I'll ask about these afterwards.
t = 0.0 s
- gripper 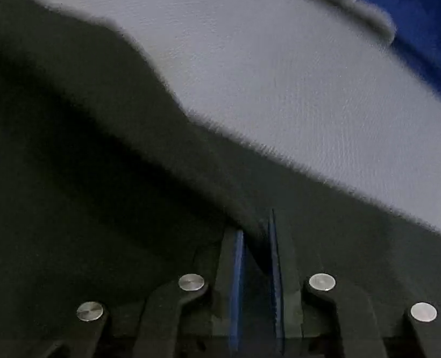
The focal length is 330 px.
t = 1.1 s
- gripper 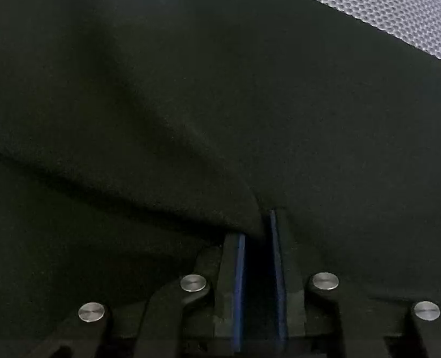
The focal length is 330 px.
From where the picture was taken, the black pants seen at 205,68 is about fifteen centimetres away.
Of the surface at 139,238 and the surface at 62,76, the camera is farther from the surface at 62,76.
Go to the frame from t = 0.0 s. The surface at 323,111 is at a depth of twenty-eight centimetres.
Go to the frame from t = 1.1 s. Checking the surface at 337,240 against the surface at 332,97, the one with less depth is the surface at 337,240.
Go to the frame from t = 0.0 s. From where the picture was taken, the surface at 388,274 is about eighteen centimetres away.
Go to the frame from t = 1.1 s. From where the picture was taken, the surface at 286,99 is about fifteen centimetres away.
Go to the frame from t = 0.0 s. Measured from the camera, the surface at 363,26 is thirty-five centimetres away.
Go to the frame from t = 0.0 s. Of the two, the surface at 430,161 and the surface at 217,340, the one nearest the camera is the surface at 217,340.
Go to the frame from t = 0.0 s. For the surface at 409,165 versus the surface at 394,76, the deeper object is the surface at 394,76.
